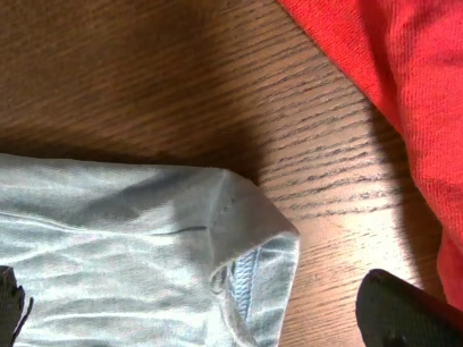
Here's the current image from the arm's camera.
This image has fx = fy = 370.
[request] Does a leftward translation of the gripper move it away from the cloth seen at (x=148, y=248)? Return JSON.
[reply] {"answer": false}
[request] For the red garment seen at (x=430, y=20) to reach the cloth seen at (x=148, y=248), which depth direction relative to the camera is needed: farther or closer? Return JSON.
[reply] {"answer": "farther"}
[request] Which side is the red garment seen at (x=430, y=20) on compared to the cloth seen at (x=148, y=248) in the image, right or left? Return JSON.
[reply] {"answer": "right"}
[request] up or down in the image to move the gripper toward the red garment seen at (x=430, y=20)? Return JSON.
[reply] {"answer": "up"}
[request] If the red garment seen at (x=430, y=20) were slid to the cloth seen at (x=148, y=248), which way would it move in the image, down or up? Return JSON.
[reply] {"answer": "down"}
